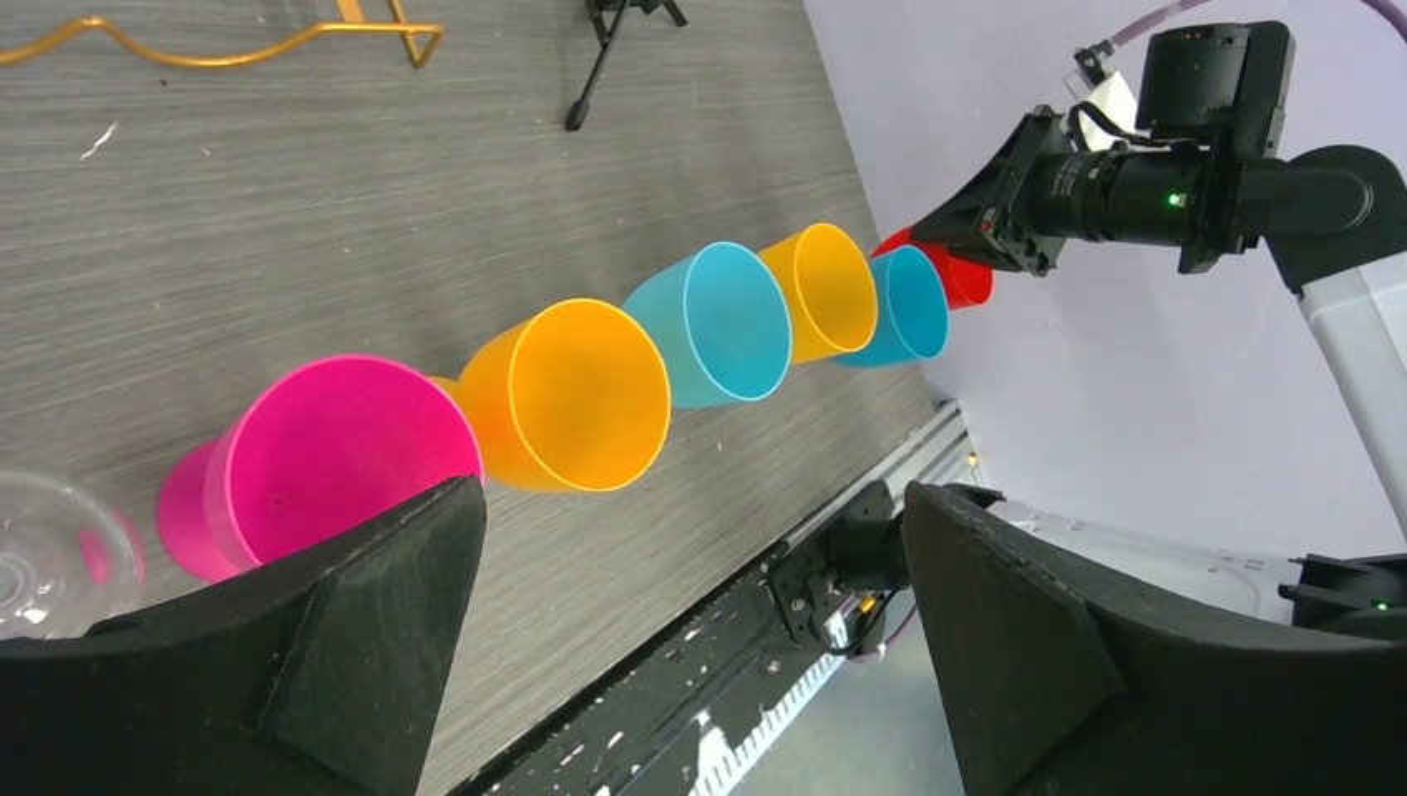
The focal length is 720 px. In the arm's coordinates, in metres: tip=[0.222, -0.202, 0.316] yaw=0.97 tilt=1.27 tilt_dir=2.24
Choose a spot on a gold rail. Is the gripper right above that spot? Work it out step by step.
Gold rail: pixel (50, 40)
Where the gripper would land: (291, 556)
Gap right in the image ≈ -0.134 m
Gap up in the image ≈ 0.225 m
Image right, in the arm's axes = (cos(yaw), sin(yaw)) = (cos(0.97), sin(0.97)) = (0.565, 0.825)
Image up, in the arm's axes = (-sin(yaw), cos(yaw)) = (-0.825, 0.565)
Move = gap right * image right + gap up * image up = -0.134 * (0.565, 0.825) + 0.225 * (-0.825, 0.565) = (-0.261, 0.017) m
Target = tip + move = (0.222, -0.202) + (-0.261, 0.017) = (-0.039, -0.185) m
Length of the move = sqrt((-0.261)^2 + 0.017^2) = 0.262 m
Lined up (within 0.02 m)? 0.262 >= 0.02, so no
